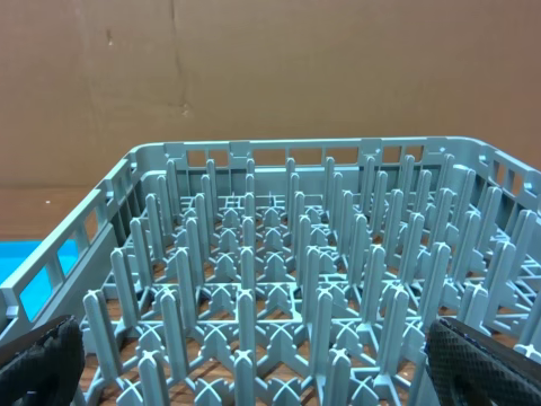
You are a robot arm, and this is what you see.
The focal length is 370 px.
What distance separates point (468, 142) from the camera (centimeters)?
54.0 cm.
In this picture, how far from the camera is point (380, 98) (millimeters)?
582 mm.
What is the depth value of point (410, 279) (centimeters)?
37.9 cm.
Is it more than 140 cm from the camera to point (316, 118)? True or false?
False.
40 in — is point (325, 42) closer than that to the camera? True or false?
True.
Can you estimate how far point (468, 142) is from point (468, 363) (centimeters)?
53.6 cm.
